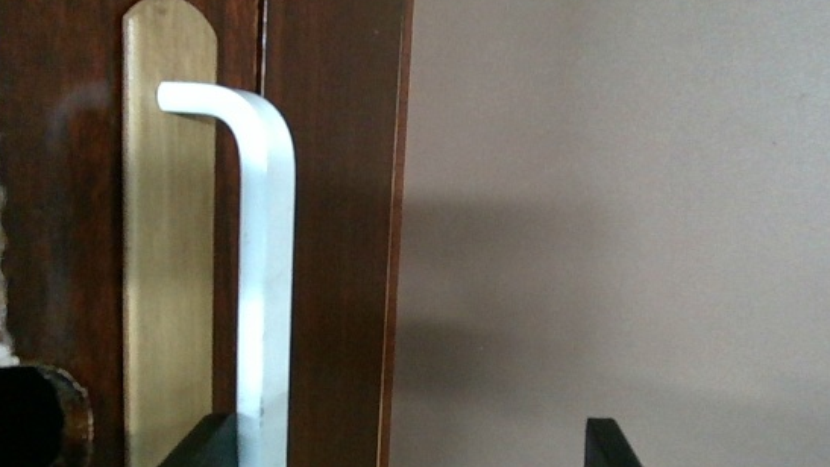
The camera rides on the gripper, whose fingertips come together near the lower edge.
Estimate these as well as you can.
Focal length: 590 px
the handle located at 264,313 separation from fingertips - 6.0 cm
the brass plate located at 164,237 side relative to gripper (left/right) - left
